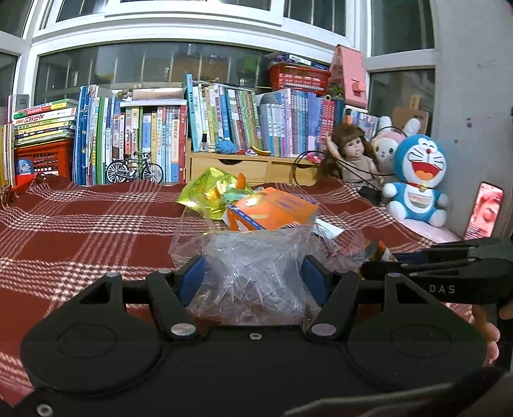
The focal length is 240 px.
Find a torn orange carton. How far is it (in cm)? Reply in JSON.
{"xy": [271, 209], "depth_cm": 33.2}
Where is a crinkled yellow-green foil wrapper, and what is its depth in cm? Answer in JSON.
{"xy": [212, 191], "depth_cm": 44.3}
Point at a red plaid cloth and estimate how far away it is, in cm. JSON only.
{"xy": [64, 233], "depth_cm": 29.6}
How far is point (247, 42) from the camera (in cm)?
74.5
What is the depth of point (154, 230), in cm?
36.2
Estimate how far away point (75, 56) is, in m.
0.621
